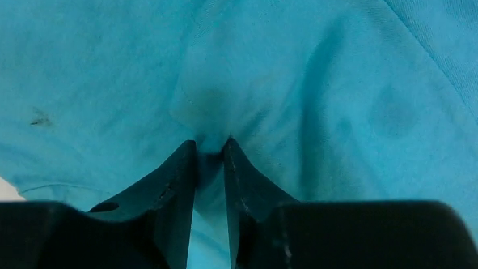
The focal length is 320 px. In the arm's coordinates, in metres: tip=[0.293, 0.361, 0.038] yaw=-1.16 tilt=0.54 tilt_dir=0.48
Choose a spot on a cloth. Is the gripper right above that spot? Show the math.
Cloth: pixel (310, 36)
Spot straight below the gripper: (210, 140)
Error right in the picture ≈ 0.044 m
Error up in the picture ≈ 0.049 m
Picture right, in the arm's axes = (cos(yaw), sin(yaw)) = (cos(-1.16), sin(-1.16)) = (0.399, -0.917)
Picture up, in the arm's axes = (-sin(yaw), cos(yaw)) = (0.917, 0.399)
Move = error right · picture right + error up · picture up = 0.044 · (0.399, -0.917) + 0.049 · (0.917, 0.399) = (0.062, -0.021) m
Goal = tip + move = (0.293, 0.361) + (0.062, -0.021) = (0.355, 0.340) m
Distance to move = √(0.062² + (-0.021)²) = 0.065 m
Lined up (within 0.02 m)? 0.065 ≥ 0.02, so no
